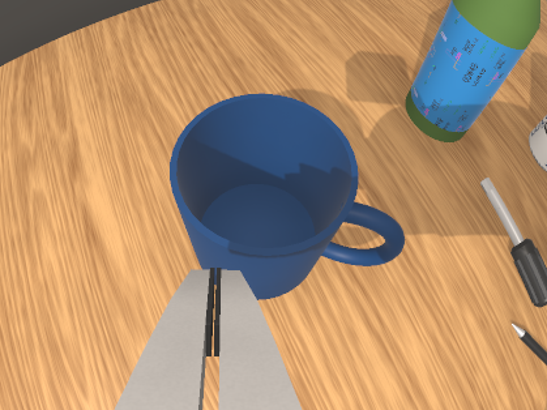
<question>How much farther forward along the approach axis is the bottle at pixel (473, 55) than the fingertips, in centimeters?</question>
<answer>10.3</answer>
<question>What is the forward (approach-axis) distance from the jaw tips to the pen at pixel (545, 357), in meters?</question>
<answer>0.035</answer>
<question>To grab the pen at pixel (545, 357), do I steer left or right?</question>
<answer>right</answer>
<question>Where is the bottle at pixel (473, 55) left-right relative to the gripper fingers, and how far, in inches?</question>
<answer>6.5 to the right</answer>
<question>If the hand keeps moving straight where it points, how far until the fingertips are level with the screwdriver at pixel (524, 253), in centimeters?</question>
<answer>7.9</answer>
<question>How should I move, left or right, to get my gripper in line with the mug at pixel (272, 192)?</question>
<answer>right</answer>
